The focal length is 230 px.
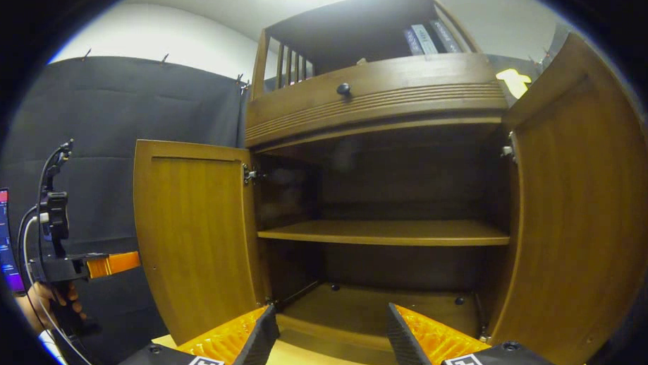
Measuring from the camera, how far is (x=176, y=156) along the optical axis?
1.273ft

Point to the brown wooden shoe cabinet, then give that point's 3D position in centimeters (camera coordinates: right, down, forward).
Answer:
[371,103], at (8.9, -17.4, 40.4)

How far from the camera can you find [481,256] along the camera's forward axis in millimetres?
542

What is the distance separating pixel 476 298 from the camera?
0.47 meters

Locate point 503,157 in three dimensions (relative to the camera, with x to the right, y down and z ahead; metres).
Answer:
(0.314, -0.066, 0.306)

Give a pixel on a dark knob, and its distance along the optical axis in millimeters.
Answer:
(343, 88), 423 millimeters

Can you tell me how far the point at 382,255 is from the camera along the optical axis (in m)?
0.68

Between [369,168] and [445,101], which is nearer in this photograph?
[445,101]

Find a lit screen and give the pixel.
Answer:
(3, 241)

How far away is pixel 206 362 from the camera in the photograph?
0.05 meters

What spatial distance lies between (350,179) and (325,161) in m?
0.11

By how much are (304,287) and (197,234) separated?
40.9 cm

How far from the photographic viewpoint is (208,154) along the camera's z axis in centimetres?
44.8

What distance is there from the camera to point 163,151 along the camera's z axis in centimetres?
36.4

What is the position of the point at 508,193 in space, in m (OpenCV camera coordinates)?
(0.318, 0.007, 0.298)

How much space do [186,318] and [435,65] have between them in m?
0.77

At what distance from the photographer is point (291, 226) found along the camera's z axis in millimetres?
600

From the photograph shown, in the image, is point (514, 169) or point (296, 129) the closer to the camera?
point (514, 169)

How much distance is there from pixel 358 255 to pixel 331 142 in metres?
0.45

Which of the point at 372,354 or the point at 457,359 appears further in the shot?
the point at 372,354
